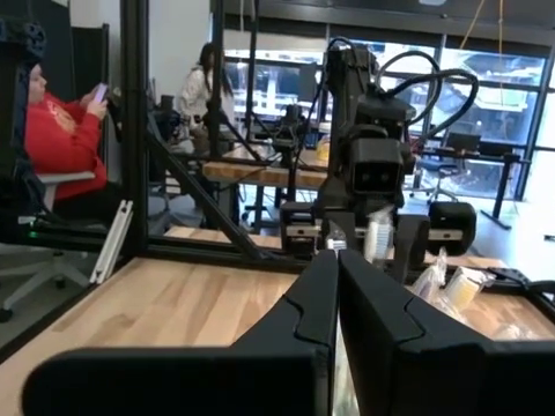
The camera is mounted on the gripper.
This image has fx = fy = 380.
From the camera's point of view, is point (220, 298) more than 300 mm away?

yes

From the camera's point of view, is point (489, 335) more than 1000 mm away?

no

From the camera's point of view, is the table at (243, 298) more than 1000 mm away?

no

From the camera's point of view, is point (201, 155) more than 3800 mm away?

no

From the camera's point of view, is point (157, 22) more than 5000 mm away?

no

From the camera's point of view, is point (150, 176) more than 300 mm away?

yes

